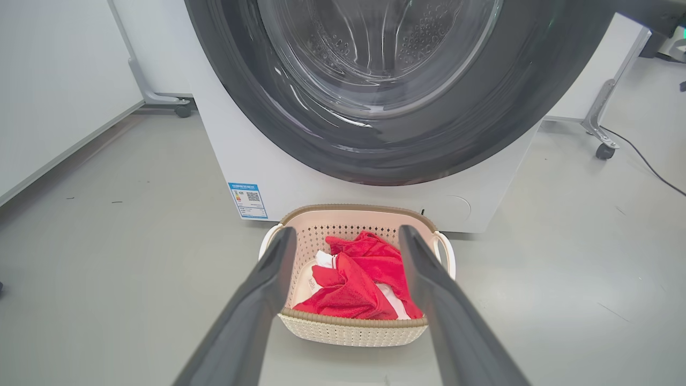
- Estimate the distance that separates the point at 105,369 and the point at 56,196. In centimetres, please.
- About 46.2 cm
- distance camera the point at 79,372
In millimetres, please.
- About 357 mm
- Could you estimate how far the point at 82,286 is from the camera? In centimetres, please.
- About 45.0 cm
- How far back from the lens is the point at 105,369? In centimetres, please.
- About 36.7 cm
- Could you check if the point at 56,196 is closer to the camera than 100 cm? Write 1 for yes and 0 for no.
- 1
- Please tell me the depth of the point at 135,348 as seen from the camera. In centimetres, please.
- About 39.5 cm
